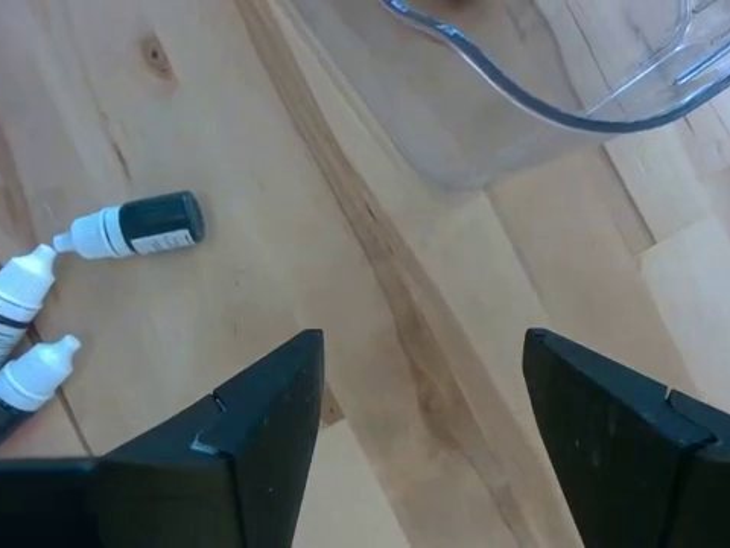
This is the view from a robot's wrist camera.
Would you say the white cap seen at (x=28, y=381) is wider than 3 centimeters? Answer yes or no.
No.

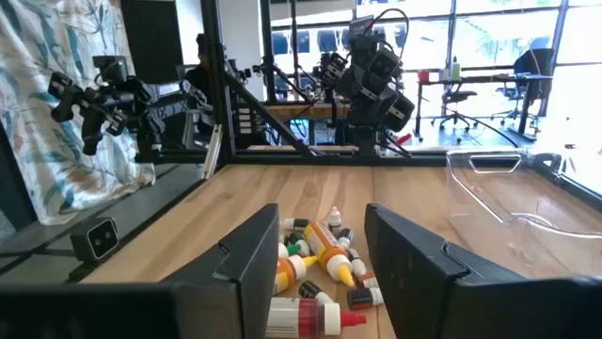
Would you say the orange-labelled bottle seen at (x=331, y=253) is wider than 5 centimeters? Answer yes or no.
No.

